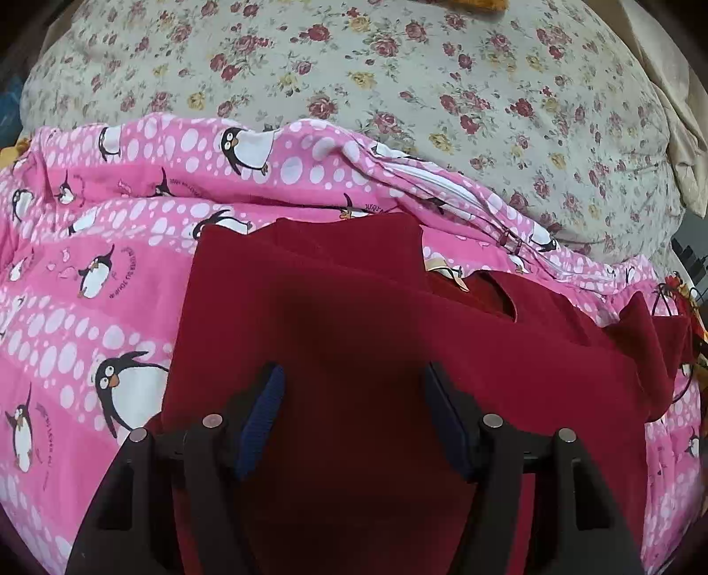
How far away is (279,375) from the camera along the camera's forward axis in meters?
0.11

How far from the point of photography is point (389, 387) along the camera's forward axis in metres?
0.12

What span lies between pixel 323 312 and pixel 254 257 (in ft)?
0.17

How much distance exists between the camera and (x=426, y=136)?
0.23 meters

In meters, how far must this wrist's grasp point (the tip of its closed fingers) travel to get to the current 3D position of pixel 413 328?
0.04

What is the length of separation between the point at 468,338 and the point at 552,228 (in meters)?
0.23

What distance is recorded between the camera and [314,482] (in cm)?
9.0

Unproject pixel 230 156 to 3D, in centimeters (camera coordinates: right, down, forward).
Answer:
(-10.5, -11.9, 19.1)

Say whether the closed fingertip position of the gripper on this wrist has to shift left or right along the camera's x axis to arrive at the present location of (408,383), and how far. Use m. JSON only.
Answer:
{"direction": "right", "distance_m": 0.025}

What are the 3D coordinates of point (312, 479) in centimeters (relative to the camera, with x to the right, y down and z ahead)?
(-1.7, 7.3, 9.1)

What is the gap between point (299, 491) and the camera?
8.7cm

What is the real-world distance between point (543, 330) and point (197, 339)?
24.2 cm

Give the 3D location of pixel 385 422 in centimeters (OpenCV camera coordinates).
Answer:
(1.3, 5.4, 10.9)

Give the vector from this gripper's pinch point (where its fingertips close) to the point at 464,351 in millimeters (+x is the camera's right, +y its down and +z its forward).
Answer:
(59, -6, 5)

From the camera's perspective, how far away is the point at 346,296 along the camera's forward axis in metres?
0.14

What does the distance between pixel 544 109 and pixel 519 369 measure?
33.4 cm

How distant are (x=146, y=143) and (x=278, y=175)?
16.0 cm

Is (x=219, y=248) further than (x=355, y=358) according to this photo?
Yes

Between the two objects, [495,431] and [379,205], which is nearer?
[495,431]

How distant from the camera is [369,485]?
0.303 ft

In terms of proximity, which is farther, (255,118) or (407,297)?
(255,118)

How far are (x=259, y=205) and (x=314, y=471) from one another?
209mm

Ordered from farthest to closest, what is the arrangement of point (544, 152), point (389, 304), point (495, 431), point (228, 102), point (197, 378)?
point (544, 152)
point (228, 102)
point (389, 304)
point (197, 378)
point (495, 431)

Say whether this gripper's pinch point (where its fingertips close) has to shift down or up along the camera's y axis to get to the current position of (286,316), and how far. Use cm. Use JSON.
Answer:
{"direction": "up", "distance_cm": 2.6}

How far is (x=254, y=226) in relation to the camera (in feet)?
0.70

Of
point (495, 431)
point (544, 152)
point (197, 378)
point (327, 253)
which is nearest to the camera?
point (495, 431)

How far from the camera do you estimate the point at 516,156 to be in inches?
9.45
